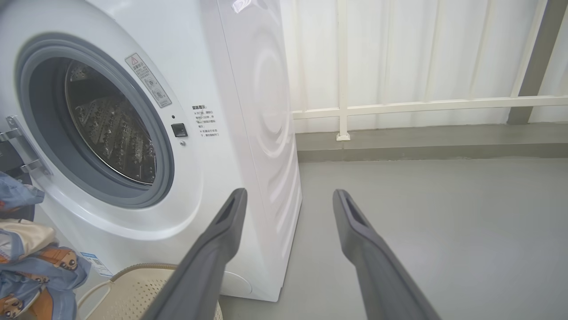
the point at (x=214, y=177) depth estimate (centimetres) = 35
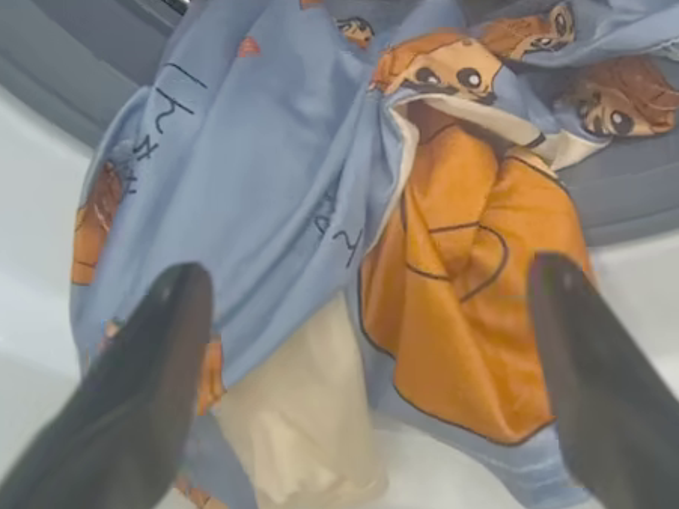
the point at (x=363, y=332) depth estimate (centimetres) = 23
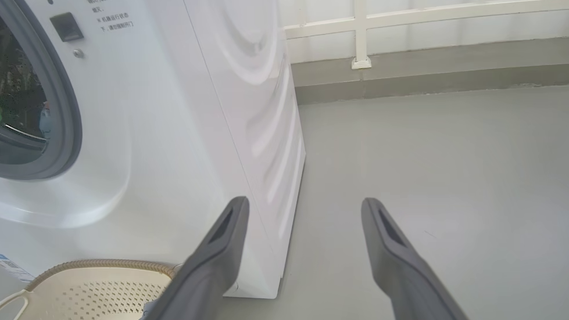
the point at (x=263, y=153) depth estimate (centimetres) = 44
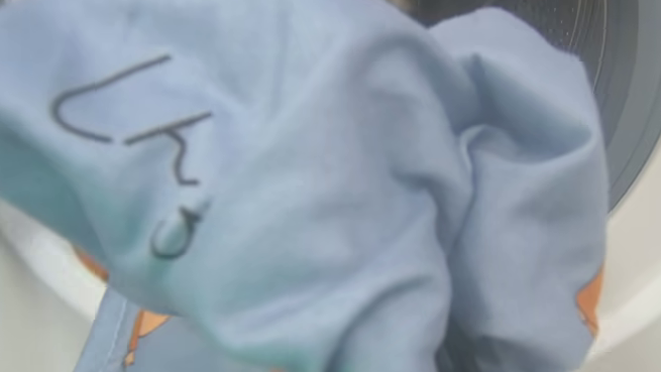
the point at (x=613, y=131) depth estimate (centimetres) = 28
